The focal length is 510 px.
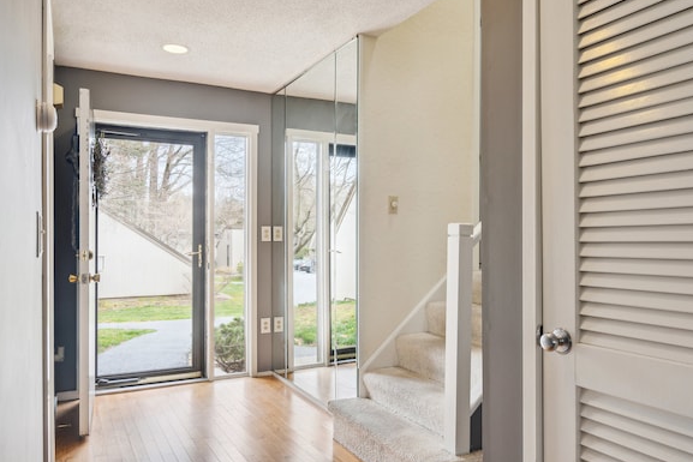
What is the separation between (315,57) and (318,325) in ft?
6.14

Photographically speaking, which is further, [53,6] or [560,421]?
[53,6]

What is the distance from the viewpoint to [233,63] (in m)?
3.60

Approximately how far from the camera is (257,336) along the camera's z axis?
4.29 meters

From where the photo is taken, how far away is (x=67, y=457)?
8.69 feet

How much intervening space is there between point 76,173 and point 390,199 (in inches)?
80.7

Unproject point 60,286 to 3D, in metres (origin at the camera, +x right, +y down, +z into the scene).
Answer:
(-2.05, 0.40, 3.63)

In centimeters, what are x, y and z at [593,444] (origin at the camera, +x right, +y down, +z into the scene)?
(67, 58, 138)

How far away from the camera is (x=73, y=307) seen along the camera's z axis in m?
3.64

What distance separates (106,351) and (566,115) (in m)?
3.75

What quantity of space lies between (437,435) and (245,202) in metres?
2.57

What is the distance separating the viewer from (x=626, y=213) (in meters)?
1.32

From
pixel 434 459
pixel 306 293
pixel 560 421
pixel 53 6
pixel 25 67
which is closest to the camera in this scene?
pixel 25 67

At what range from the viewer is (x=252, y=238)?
4.26 meters

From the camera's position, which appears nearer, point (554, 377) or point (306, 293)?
point (554, 377)

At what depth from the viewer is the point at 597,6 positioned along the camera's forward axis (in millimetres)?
1373

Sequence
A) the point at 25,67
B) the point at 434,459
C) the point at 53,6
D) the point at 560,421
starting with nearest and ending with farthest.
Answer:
the point at 25,67 → the point at 560,421 → the point at 434,459 → the point at 53,6

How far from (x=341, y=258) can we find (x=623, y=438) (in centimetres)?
218

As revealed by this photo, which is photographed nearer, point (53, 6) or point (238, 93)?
point (53, 6)

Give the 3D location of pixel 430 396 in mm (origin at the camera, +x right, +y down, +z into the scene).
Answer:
(434, 857, 2633)

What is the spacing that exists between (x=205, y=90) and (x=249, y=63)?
2.29ft

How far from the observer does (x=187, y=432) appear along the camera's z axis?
9.84 ft

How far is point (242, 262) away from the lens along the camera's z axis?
4.29 metres
